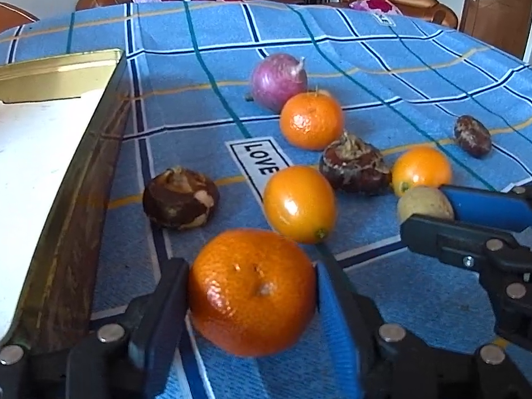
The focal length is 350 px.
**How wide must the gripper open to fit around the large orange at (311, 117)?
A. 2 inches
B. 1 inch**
A

